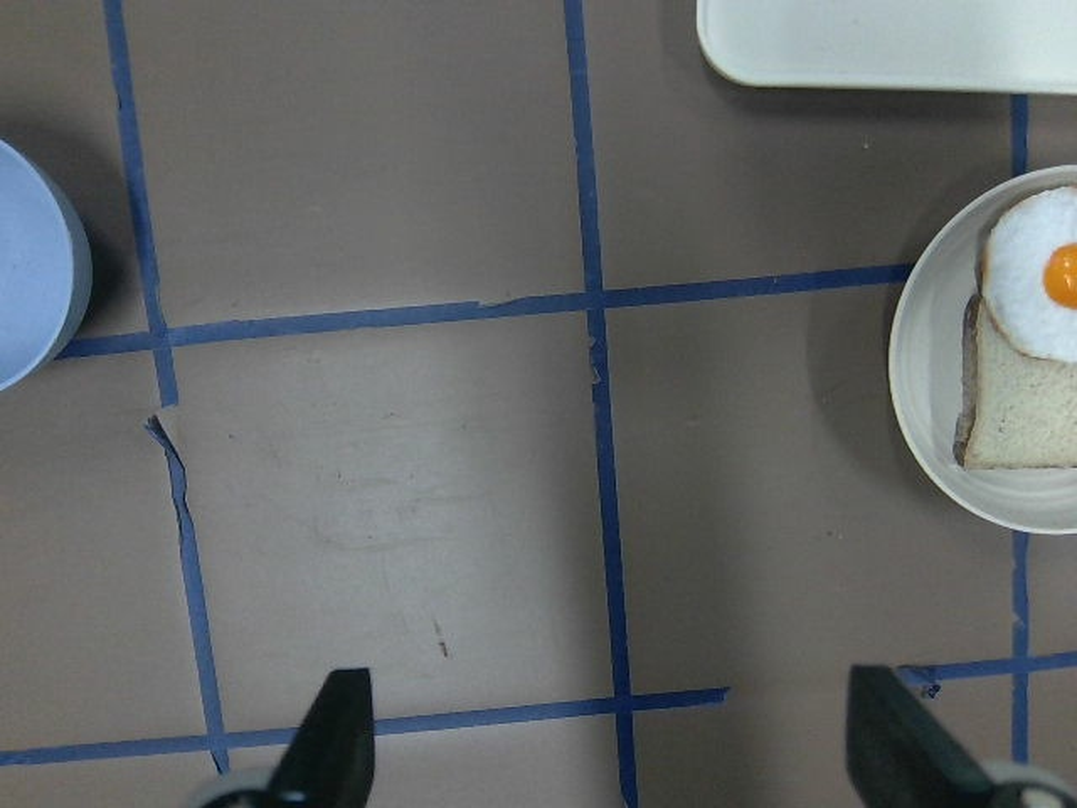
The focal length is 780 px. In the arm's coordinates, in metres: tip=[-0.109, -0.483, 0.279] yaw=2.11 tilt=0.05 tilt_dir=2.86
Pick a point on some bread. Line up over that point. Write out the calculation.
Bread: pixel (1018, 416)
Going straight down, the gripper lands at: (551, 467)
Offset right in the image ≈ 0.258 m
Offset up in the image ≈ 0.025 m
Image right, in the arm's axes = (cos(yaw), sin(yaw)) = (cos(2.11), sin(2.11)) = (-0.513, 0.858)
Image up, in the arm's axes = (-sin(yaw), cos(yaw)) = (-0.858, -0.513)
Move = offset right · image right + offset up · image up = 0.258 · (-0.513, 0.858) + 0.025 · (-0.858, -0.513) = (-0.154, 0.209) m
Target = tip + move = (-0.109, -0.483) + (-0.154, 0.209) = (-0.263, -0.274) m
Length of the move = √((-0.154)² + 0.209²) = 0.260 m
Lined up already (within 0.02 m)? 0.260 ≥ 0.02, so no
